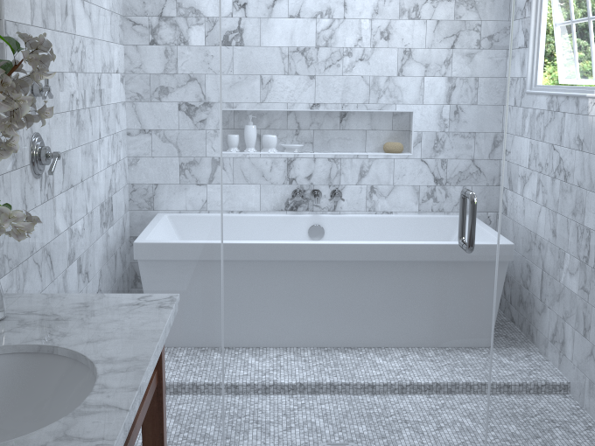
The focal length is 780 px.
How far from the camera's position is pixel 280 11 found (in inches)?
262

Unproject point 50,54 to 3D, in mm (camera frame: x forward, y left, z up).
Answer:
(1729, 550, 375)

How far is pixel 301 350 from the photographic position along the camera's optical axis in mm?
5273

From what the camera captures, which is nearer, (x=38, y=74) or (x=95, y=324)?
(x=38, y=74)

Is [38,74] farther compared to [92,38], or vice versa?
[92,38]

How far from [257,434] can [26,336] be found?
2.87 m

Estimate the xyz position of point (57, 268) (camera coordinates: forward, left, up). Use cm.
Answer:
(507, 157, -29)

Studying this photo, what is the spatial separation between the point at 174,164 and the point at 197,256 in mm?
1219

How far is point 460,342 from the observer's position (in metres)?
5.42

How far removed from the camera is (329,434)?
448 cm

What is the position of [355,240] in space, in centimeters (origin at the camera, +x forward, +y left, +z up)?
(610, -46, -13)

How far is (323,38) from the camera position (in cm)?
658

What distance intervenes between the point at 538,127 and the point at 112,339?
4895 mm

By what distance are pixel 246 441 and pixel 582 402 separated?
2.26m

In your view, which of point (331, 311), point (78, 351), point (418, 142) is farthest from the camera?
point (418, 142)

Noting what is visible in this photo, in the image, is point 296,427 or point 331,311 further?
point 331,311

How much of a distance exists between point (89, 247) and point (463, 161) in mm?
3043

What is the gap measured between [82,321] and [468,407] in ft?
11.2

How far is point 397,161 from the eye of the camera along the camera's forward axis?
631cm

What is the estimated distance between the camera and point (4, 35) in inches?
206

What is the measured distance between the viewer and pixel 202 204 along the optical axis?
6287 millimetres

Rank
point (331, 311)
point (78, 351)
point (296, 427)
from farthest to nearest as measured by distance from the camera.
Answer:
1. point (331, 311)
2. point (296, 427)
3. point (78, 351)

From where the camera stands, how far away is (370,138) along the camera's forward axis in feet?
21.1
